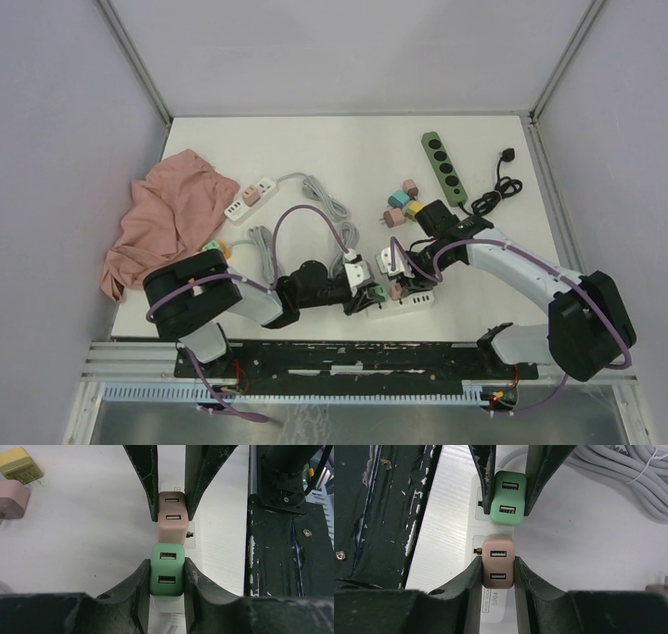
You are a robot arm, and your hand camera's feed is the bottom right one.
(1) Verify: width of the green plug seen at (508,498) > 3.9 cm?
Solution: No
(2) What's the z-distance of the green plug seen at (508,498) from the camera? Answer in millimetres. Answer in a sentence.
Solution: The camera sees the green plug seen at (508,498) at a depth of 127 mm.
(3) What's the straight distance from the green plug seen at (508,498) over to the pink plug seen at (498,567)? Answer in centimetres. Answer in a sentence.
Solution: The vector from the green plug seen at (508,498) to the pink plug seen at (498,567) has a length of 5.3 cm.
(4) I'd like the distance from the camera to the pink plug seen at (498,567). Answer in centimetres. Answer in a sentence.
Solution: The pink plug seen at (498,567) is at a depth of 13.3 cm.
